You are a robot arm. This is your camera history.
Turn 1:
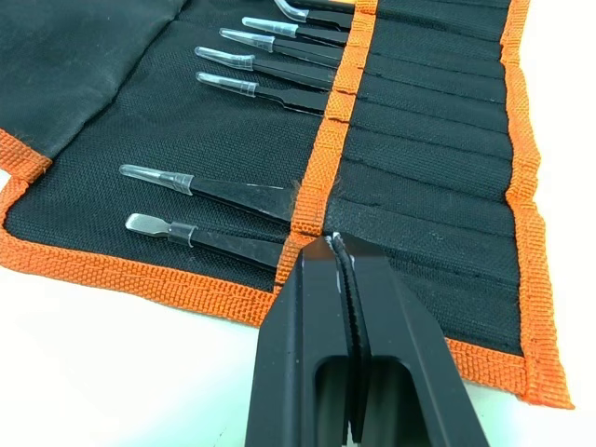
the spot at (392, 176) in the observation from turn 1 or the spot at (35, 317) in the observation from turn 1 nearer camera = The spot at (35, 317) in the observation from turn 1
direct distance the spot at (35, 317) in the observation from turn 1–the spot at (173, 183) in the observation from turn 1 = 51 mm
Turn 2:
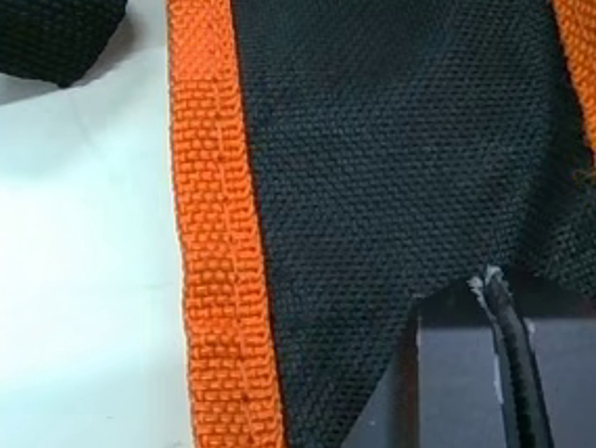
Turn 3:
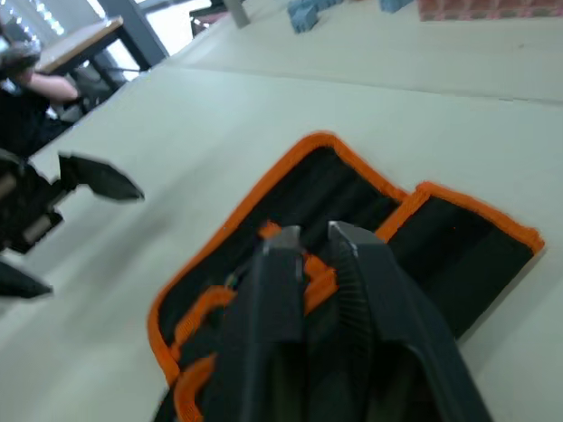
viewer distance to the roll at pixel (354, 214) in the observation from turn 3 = 187 mm
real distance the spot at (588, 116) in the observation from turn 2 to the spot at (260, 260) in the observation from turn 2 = 49 mm
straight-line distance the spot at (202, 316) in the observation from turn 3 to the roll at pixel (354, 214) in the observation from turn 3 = 96 mm
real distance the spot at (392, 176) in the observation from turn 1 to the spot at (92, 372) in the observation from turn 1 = 101 mm
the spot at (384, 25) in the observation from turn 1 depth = 149 mm
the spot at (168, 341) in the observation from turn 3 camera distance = 184 mm
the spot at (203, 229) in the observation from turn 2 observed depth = 104 mm
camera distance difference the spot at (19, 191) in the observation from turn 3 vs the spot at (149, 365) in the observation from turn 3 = 39 mm
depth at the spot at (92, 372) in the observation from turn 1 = 91 mm
